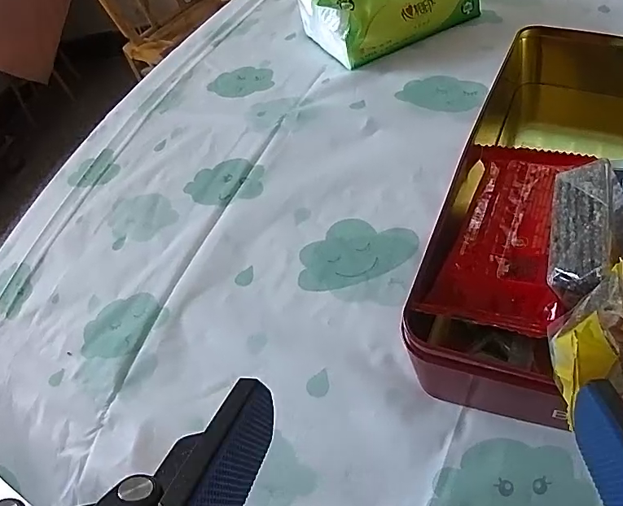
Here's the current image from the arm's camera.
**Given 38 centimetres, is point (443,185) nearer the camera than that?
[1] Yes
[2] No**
1

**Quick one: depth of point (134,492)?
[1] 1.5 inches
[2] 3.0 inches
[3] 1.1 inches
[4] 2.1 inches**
2

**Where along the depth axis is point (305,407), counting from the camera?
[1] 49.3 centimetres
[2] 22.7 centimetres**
2

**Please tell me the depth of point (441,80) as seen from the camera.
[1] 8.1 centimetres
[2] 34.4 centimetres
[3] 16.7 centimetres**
2

